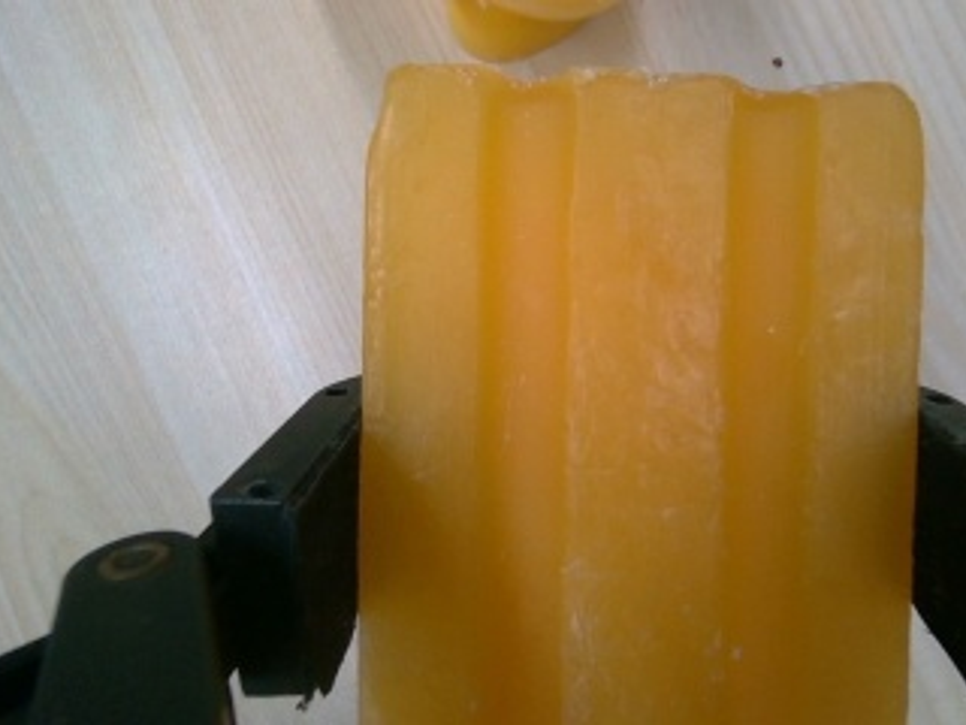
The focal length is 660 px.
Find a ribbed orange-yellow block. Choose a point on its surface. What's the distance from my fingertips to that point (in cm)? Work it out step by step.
Where the fingertips would meet: pixel (611, 412), depth ≈ 11.2 cm
Ribbed orange-yellow block: pixel (638, 433), depth ≈ 7.6 cm
Forward = object depth − fingertip depth = 7.6 − 11.2 = -3.6 cm
Right of the fingertips ≈ 0.0 cm
Down from the fingertips ≈ 0.0 cm
Straight-line distance = √(forward² + right² + down²) = √((-3.6)² + 0.0² + 0.0²) = 3.6 cm
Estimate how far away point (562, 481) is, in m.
0.077
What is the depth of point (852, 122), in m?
0.078
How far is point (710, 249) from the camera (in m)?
0.077
